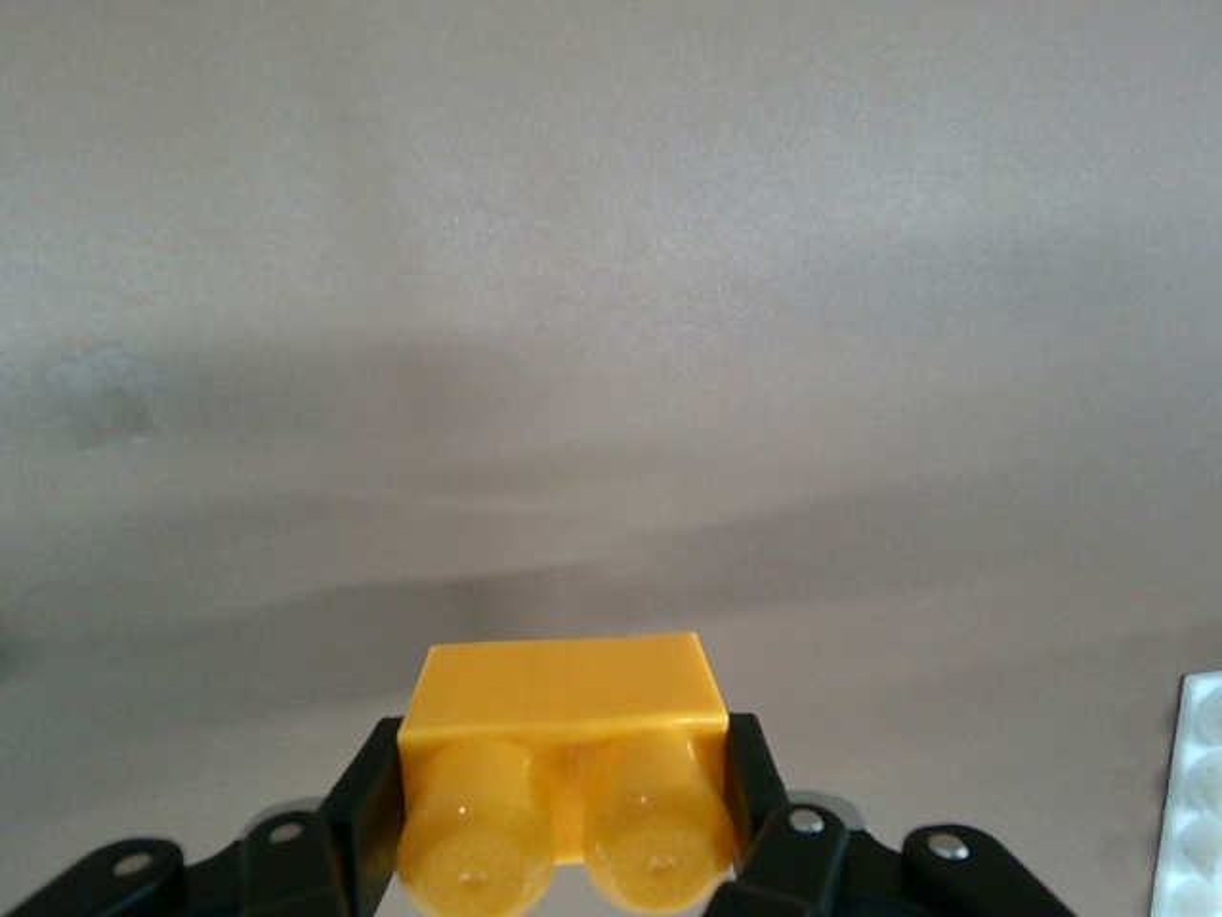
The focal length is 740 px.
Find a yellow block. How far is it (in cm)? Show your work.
Position in the image: (548, 753)
Endpoints: (403, 780), (722, 772)
Apparent size = √((722 - 403)² + (780 - 772)²) = 319 px
True size ≈ 5.9 cm
Depth = focal length × true size / apparent size = 740 × 5.9 / 319 = 13.7 cm
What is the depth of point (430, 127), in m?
0.220
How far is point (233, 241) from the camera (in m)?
0.219
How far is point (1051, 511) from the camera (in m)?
0.279
